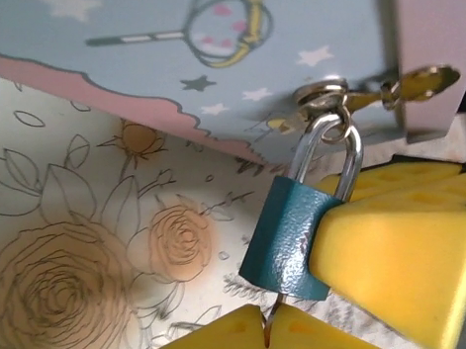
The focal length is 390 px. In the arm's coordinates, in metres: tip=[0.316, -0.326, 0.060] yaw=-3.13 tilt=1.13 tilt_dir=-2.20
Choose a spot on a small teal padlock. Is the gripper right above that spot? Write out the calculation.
Small teal padlock: at (274, 264)
Where the gripper would land: (159, 328)
Error right in the picture ≈ -0.012 m (as if seen from straight overhead; perspective puts the point's pixel right of the landing spot)
Error up in the picture ≈ 0.013 m
Picture right, in the arm's axes = (cos(yaw), sin(yaw)) = (cos(-3.13), sin(-3.13)) = (-1.000, -0.012)
Picture up, in the arm's axes = (-sin(yaw), cos(yaw)) = (0.012, -1.000)
Move = error right × picture right + error up × picture up = -0.012 × (-1.000, -0.012) + 0.013 × (0.012, -1.000) = (0.012, -0.013) m
New position = tip + move = (0.316, -0.326) + (0.012, -0.013) = (0.328, -0.339) m
Length of the move = √(0.012² + (-0.013)²) = 0.018 m
Lined up (within 0.02 m)? 0.018 < 0.02, so yes
